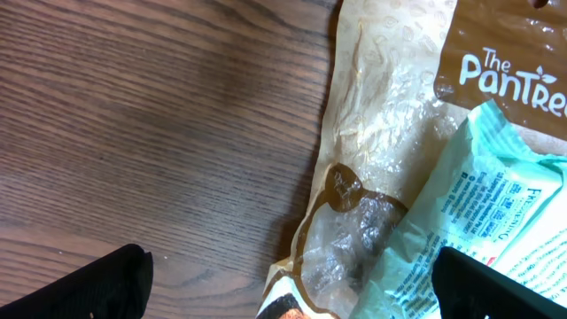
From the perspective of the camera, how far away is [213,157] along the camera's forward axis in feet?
0.51

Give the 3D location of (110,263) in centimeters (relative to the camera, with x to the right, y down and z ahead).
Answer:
(-4.8, 2.8, 7.8)

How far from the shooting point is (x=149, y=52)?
0.14 m

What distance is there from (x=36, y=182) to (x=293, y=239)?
0.15 m

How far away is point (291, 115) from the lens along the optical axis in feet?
0.48

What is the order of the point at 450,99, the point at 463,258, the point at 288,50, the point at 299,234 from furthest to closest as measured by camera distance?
the point at 299,234
the point at 288,50
the point at 450,99
the point at 463,258

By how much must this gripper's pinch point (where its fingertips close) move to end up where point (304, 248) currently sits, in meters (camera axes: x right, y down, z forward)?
(0.011, 0.013, 0.059)

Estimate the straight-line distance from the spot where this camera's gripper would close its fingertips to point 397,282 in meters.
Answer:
0.06

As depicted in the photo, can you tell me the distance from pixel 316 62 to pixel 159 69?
78 mm

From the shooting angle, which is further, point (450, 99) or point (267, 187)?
point (267, 187)

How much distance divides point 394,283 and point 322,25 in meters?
0.12

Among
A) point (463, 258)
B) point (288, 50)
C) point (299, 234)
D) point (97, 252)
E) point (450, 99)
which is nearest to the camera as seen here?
point (463, 258)

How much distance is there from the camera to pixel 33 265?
189mm

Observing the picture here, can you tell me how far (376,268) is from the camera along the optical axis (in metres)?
0.13

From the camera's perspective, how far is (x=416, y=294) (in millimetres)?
116

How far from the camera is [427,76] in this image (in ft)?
0.37

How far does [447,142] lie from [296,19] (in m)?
0.09

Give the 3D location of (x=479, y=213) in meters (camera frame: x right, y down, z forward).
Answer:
(0.066, 0.018, 0.096)

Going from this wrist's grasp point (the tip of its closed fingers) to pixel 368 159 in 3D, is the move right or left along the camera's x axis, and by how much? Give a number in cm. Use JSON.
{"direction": "right", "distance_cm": 3.7}

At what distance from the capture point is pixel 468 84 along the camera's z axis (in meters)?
0.11

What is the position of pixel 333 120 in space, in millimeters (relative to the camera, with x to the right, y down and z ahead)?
(25, -20, 145)

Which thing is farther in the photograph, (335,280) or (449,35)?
(335,280)

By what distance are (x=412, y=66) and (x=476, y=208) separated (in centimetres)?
5.8

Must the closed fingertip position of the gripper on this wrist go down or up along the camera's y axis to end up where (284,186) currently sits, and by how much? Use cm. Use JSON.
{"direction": "up", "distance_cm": 1.9}

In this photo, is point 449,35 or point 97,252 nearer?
point 449,35

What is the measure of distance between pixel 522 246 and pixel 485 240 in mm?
13

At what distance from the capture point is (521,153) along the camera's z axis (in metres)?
0.10
